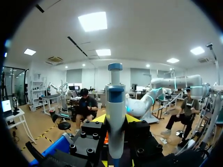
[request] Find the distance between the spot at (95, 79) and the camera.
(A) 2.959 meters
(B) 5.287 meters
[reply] (B)
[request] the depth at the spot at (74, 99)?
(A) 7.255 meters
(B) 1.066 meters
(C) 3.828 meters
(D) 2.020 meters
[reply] (D)
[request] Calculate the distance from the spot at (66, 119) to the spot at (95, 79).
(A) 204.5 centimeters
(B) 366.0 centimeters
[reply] (B)
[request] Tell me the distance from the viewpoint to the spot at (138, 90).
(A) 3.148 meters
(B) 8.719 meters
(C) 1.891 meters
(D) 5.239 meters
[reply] (D)
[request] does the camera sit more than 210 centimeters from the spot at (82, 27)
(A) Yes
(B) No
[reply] (B)
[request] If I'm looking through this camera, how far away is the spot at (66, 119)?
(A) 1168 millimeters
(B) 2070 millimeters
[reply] (B)
